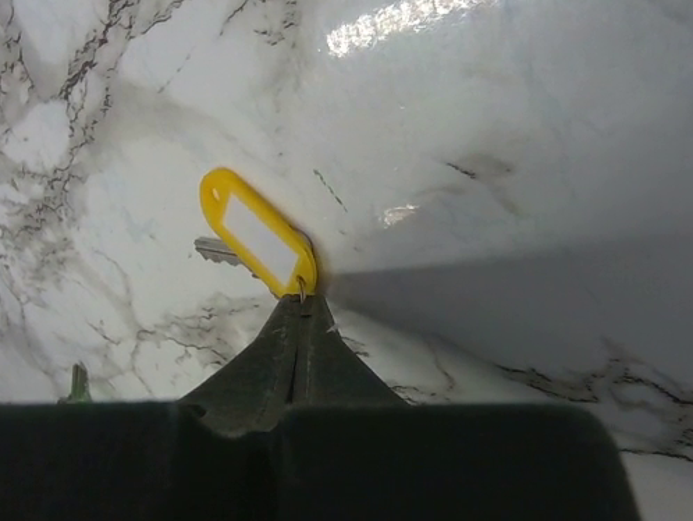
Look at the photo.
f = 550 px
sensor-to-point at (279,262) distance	15.8 centimetres
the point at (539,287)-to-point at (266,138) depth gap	2.8 centimetres
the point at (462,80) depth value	10.5 centimetres
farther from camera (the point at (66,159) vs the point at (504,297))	the point at (66,159)
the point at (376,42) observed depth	11.2 centimetres
